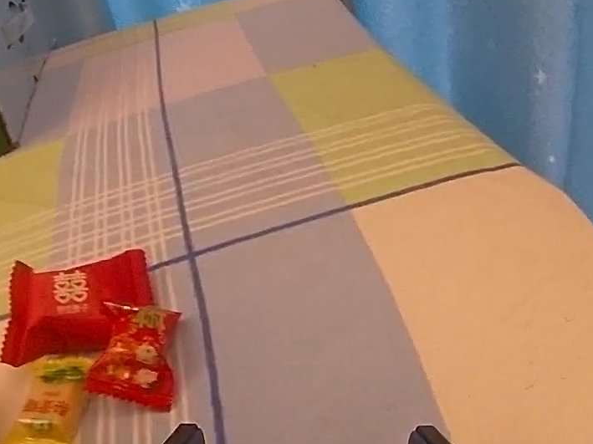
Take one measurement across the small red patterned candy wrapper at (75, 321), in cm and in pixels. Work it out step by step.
True size ≈ 3.6 cm
Edges: (69, 268), (79, 353)
Apparent size = √((79 - 69)² + (353 - 268)²) = 86 px
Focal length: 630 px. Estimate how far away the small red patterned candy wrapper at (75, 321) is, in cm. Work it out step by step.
Depth = focal length · true size / apparent size = 630 · 3.6 / 86 = 26.4 cm
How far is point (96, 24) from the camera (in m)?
0.623
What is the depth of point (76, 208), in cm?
33.9
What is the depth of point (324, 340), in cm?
24.2
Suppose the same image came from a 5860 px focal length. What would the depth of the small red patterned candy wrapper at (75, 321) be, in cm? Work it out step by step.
Depth = focal length · true size / apparent size = 5860 · 3.6 / 86 = 245.3 cm
